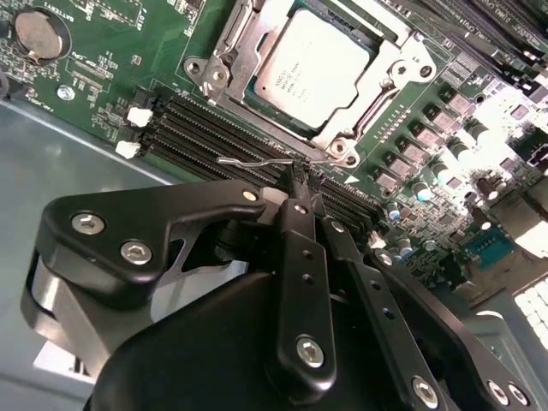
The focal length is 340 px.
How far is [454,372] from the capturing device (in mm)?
88

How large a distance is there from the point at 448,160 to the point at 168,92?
15.2cm

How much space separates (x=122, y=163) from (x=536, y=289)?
23.7 centimetres

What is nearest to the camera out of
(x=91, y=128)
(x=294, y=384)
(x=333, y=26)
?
(x=294, y=384)

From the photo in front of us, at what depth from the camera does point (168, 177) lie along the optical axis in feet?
0.64

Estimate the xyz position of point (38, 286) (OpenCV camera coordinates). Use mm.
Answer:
(-53, 19, 76)

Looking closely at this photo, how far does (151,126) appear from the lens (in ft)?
0.56

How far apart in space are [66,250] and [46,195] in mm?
166

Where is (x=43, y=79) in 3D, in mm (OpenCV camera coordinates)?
(-116, -62, 169)

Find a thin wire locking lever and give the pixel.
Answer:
[258, 164]

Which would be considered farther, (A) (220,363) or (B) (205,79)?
(B) (205,79)

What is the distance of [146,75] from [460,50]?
14.8 centimetres

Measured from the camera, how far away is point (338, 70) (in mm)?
153

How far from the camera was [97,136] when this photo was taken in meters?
0.19

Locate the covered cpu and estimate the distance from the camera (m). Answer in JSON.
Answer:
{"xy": [308, 68], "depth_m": 0.152}

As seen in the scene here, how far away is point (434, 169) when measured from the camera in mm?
184

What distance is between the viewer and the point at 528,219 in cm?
17.7

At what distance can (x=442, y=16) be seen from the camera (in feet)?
0.47
